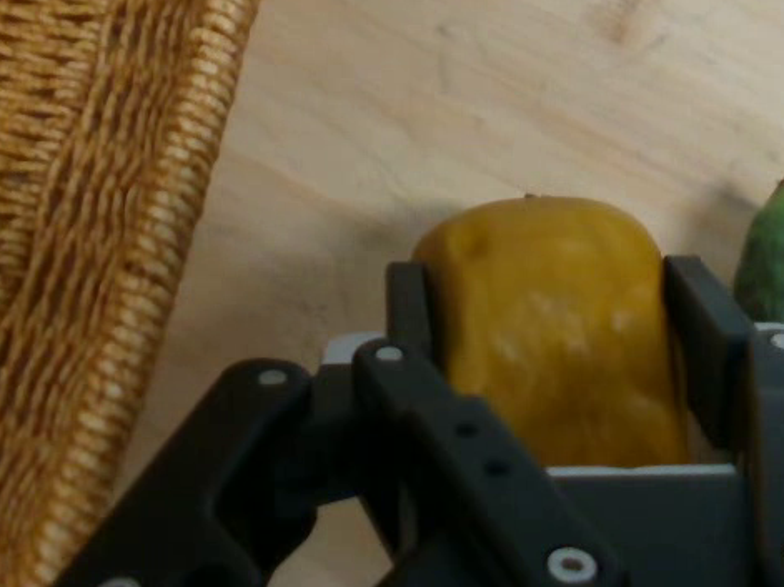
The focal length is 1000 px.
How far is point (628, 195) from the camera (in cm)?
25.3
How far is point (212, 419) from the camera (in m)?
0.131
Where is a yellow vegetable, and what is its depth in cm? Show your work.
Pixel: (545, 281)
Edges: (444, 355), (666, 320)
Apparent span = sqrt((666 - 444)**2 + (355 - 320)**2) = 225 px
True span ~ 4.0 cm
Depth = focal length * true span / apparent span = 1000 * 4.0 / 225 = 17.8 cm
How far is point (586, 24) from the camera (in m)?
0.268
